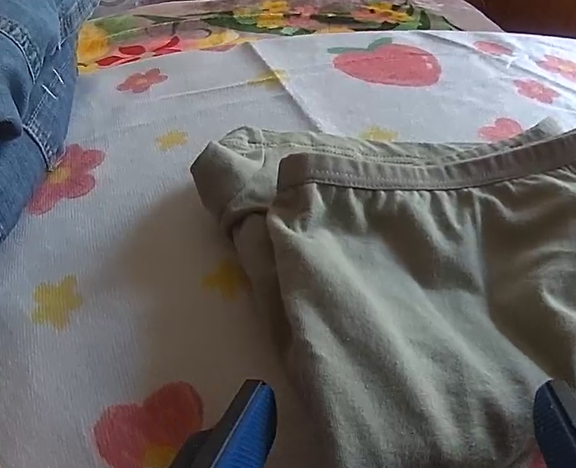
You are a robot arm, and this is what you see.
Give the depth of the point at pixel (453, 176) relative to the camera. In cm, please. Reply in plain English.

17 cm from the camera.

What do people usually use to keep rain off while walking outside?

An umbrella

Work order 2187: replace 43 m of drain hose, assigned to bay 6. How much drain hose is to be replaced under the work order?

43 m

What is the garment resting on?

A white floral cloth

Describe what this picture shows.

A grey-green piece of clothing lies folded on a white cloth with a flower print, with blue denim at the left and dark gripper tips at the bottom edge.

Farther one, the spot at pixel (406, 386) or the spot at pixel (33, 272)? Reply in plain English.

I think the spot at pixel (33, 272).

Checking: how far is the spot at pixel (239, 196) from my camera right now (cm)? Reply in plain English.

Roughly 17 cm.

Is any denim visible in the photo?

Yes, there is blue denim at the left side.

